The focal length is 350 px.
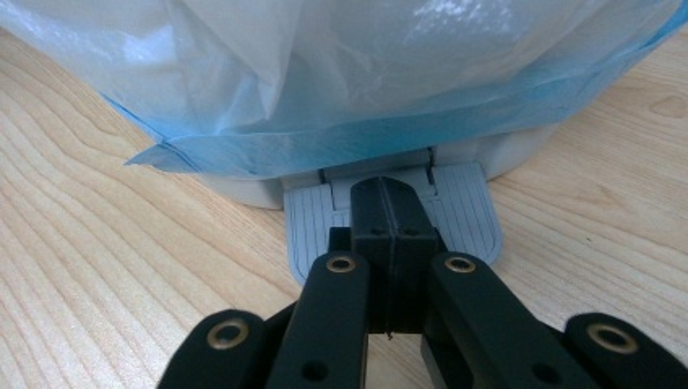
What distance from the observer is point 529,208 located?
127 mm

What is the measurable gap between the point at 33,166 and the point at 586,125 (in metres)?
0.249

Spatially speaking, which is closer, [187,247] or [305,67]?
[305,67]

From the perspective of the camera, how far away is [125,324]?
0.118 m

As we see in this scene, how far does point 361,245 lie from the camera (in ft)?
0.249

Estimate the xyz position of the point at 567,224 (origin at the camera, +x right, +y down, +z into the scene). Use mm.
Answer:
(78, 11, 122)

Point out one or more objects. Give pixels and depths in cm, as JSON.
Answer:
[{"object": "grey ribbed foot pedal", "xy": [466, 211], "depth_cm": 9.7}, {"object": "blue hem", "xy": [344, 143], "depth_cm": 9.8}]

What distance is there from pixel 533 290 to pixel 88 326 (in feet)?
0.484

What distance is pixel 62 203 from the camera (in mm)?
151

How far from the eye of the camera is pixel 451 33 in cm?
7.2

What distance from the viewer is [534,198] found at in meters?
0.129

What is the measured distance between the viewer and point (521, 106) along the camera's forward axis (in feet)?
0.315

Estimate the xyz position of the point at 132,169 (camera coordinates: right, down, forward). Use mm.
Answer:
(-95, -11, 158)

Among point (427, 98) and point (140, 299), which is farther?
point (140, 299)

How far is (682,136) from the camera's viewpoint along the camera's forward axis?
13.8 centimetres

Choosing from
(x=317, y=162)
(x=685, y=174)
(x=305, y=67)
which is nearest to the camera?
(x=305, y=67)

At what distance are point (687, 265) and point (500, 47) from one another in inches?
3.88

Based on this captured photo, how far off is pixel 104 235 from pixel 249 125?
0.092m
